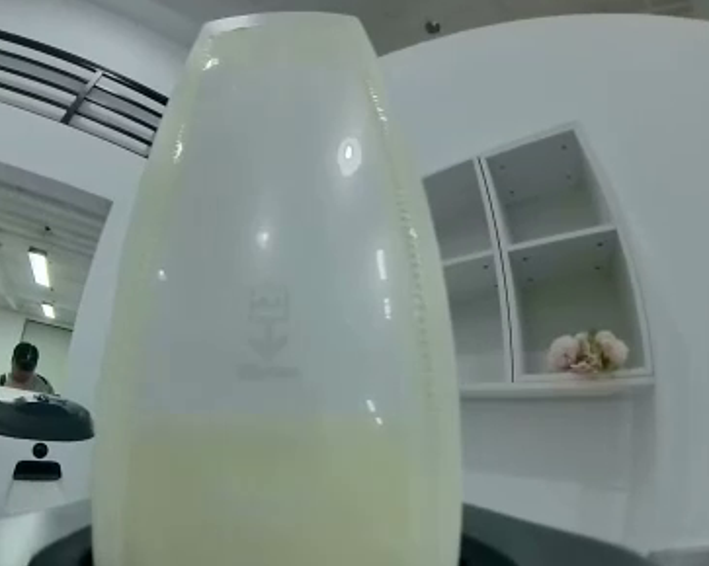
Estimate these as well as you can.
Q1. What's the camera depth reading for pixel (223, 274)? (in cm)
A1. 7.2cm

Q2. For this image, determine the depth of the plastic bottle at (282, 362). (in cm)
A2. 6.7cm

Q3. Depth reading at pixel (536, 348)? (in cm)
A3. 77.2cm

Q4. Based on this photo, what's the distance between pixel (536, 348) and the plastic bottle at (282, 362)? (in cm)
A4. 88.2cm

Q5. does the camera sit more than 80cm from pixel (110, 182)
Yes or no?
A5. yes

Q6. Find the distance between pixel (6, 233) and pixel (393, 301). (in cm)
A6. 354.7cm

